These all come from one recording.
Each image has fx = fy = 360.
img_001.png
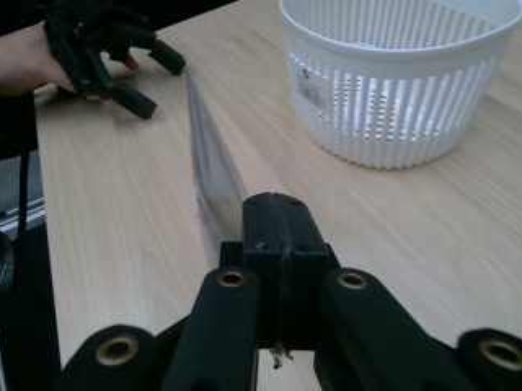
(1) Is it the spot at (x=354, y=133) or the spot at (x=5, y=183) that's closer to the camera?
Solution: spot at (x=354, y=133)
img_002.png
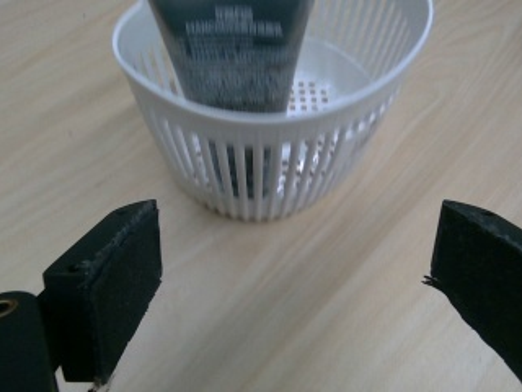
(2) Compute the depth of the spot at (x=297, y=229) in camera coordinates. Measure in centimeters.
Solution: 22.3
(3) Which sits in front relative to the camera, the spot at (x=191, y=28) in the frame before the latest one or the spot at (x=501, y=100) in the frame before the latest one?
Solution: spot at (x=501, y=100) in the frame before the latest one
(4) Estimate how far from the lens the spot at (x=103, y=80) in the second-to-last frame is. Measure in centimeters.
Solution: 32.5
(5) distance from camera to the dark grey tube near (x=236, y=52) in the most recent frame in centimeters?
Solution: 13.3
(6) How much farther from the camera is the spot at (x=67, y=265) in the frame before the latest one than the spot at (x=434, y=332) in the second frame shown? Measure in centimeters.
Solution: 6.4
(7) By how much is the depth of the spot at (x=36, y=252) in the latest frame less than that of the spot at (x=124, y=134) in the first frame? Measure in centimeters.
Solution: 13.9
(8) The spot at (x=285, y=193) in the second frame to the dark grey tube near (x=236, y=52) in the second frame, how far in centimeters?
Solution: 8.3
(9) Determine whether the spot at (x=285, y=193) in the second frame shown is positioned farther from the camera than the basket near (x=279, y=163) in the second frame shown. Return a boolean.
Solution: True
